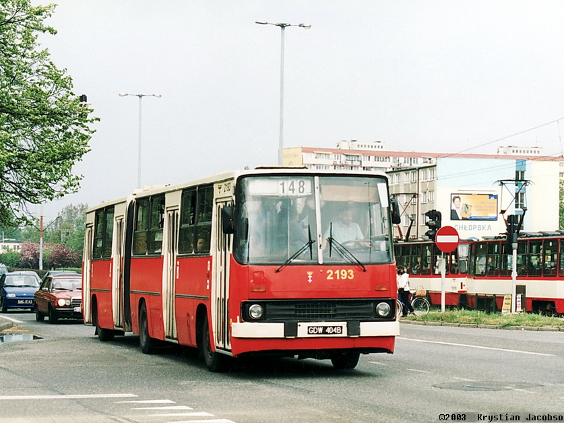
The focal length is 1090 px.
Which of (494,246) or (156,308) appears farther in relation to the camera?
(494,246)

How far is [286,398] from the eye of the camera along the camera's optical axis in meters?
12.3

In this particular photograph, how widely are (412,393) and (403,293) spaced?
24.3m

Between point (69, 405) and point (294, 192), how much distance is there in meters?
4.67

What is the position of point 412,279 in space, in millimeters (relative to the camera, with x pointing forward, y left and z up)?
(51232, -6089, -3202)

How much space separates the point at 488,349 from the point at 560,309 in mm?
18559

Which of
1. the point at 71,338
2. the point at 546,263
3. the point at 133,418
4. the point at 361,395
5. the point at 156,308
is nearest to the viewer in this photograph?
the point at 133,418

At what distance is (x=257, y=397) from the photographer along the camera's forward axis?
1241 centimetres

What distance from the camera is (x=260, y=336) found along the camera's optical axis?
558 inches

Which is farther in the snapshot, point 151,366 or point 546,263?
point 546,263

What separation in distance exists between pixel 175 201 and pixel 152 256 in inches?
62.2

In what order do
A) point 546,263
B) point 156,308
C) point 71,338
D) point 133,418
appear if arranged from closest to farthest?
point 133,418 → point 156,308 → point 71,338 → point 546,263

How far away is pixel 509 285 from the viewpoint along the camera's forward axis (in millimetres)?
42376

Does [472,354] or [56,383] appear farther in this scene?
[472,354]

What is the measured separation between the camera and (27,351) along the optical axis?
19843mm

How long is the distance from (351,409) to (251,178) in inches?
180

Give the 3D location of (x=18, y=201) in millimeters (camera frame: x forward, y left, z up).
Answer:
(32289, 7794, 309)

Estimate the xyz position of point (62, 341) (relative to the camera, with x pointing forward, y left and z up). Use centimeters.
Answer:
(2322, 467, -276)

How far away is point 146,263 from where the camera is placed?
19593 mm

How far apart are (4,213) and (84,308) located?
343 inches

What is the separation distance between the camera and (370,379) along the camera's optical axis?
47.7 ft

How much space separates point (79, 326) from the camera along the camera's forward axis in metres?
31.5

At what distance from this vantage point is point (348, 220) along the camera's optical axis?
14.8 m
